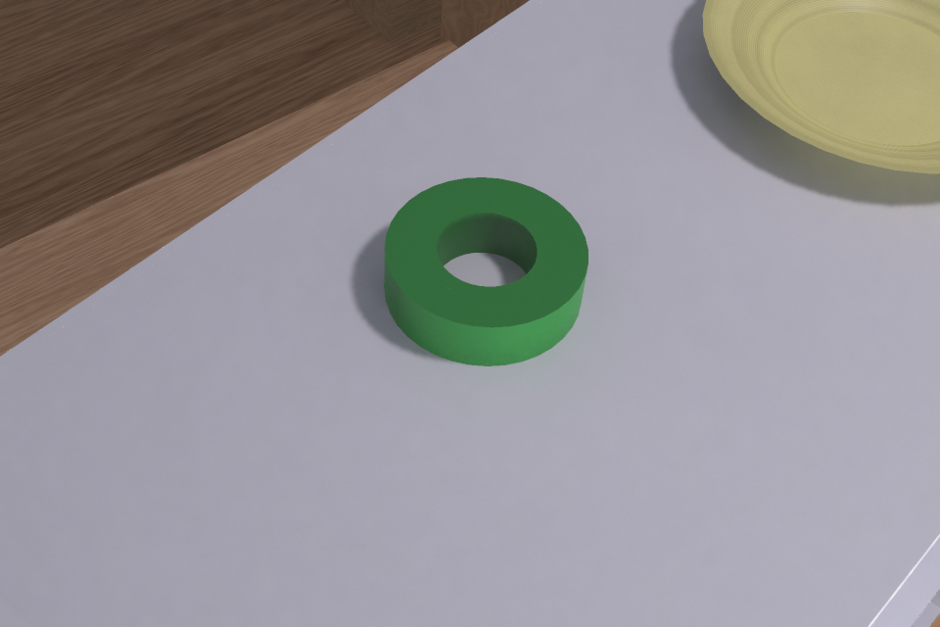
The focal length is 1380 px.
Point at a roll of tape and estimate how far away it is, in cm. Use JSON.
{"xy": [485, 312], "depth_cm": 41.9}
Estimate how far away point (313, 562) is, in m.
0.38
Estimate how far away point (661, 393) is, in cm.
42.7
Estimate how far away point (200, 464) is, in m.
0.40
